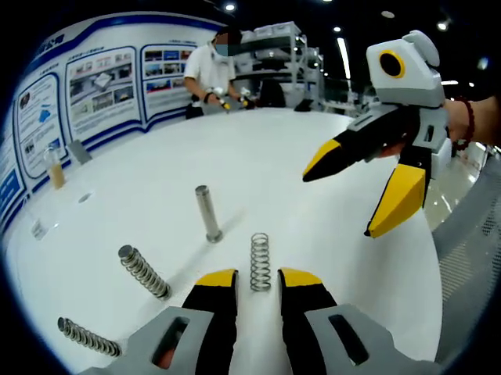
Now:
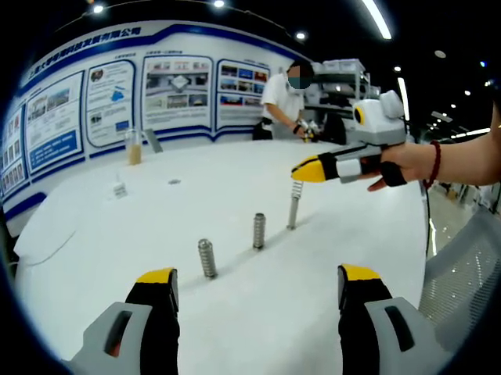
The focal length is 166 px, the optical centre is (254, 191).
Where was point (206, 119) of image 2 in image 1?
[134, 112]
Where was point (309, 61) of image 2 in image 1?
[239, 31]
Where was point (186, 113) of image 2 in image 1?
[113, 111]
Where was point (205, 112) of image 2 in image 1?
[132, 104]
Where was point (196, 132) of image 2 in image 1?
[127, 128]
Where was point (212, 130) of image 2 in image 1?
[143, 122]
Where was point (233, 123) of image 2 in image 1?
[163, 109]
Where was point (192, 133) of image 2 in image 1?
[122, 132]
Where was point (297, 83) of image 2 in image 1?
[224, 50]
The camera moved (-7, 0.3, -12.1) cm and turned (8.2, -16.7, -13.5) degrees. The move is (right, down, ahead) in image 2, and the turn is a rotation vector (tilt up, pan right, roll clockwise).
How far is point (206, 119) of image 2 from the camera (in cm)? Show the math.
In image 1: (134, 112)
Lens distortion: too large to triangulate
Depth by eye: about 206.3 cm
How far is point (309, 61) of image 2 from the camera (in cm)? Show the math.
In image 1: (239, 31)
Lens distortion: too large to triangulate
Depth by eye: about 268.2 cm
